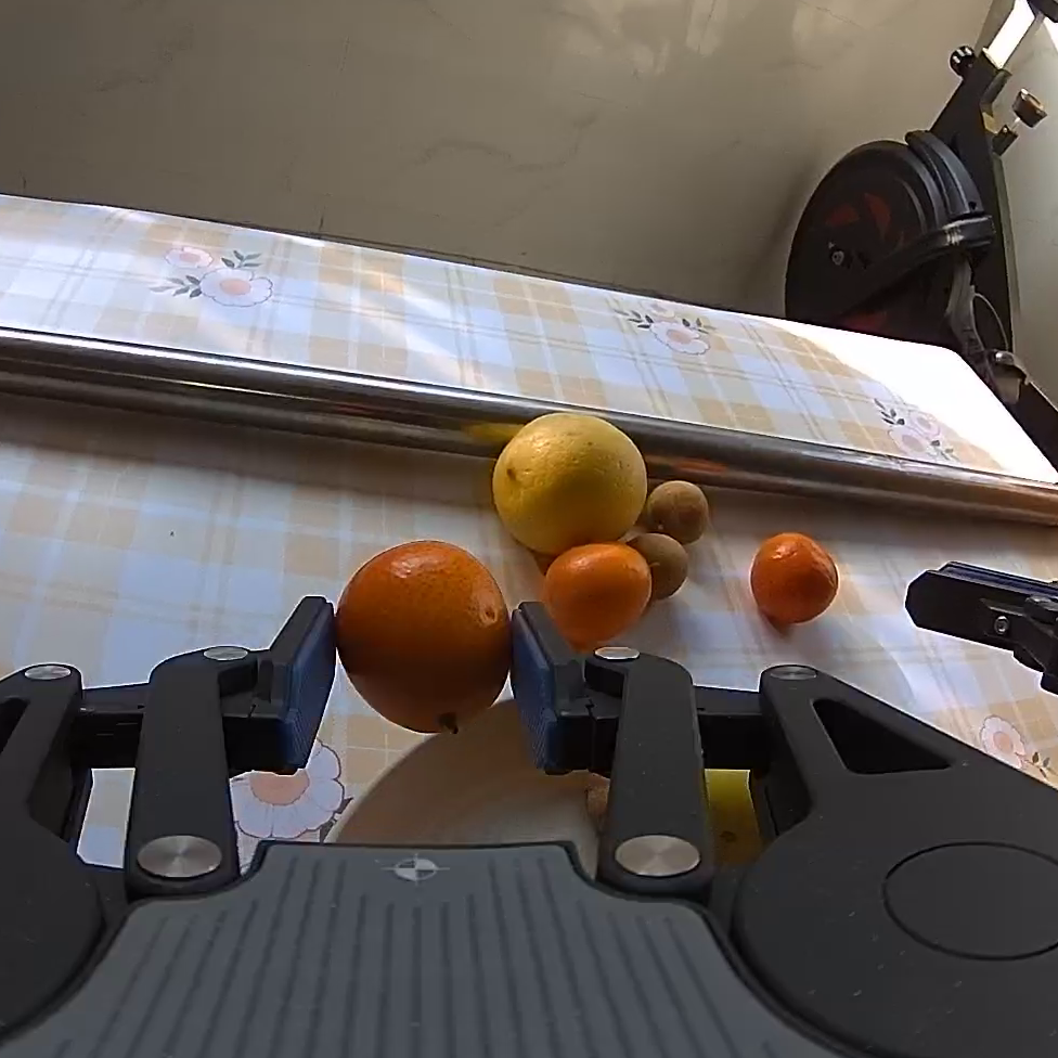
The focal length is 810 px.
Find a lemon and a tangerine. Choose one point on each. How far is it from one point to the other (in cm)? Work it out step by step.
Lemon: pixel (568, 482), depth ≈ 28.9 cm
Tangerine: pixel (423, 624), depth ≈ 13.8 cm
Difference in the image plane ≈ 5.5 cm
Depth difference = 28.9 − 13.8 = 15.1 cm
Total distance = √(difference in the image plane² + depth difference²) = √(5.5² + 15.1²) = 16.1 cm
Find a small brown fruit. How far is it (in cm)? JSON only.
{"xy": [676, 507], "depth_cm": 33.1}
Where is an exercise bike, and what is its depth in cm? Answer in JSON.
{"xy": [899, 248], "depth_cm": 110.3}
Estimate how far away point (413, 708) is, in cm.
13.8
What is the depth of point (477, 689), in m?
0.138
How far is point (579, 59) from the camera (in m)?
1.313
